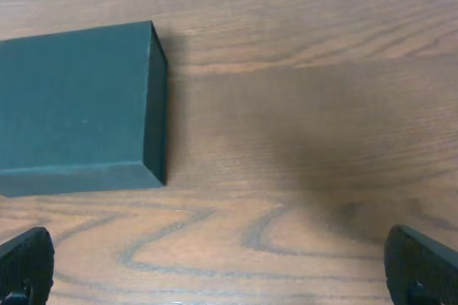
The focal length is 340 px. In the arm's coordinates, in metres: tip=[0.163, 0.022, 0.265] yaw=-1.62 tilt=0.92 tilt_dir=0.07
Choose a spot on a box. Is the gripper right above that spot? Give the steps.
Box: at (67, 133)
Going straight down, the gripper lands at: (256, 293)
Gap right in the image ~ -0.183 m
Gap up in the image ~ 0.145 m
Image right, in the arm's axes = (cos(yaw), sin(yaw)) = (cos(-1.62), sin(-1.62)) = (-0.049, -0.999)
Image up, in the arm's axes = (-sin(yaw), cos(yaw)) = (0.999, -0.049)
Move = gap right * image right + gap up * image up = -0.183 * (-0.049, -0.999) + 0.145 * (0.999, -0.049) = (0.154, 0.176) m
New position = tip + move = (0.163, 0.022) + (0.154, 0.176) = (0.317, 0.198) m
Length of the move = sqrt(0.154**2 + 0.176**2) = 0.234 m
Lined up (within 0.02 m)? 0.234 >= 0.02, so no
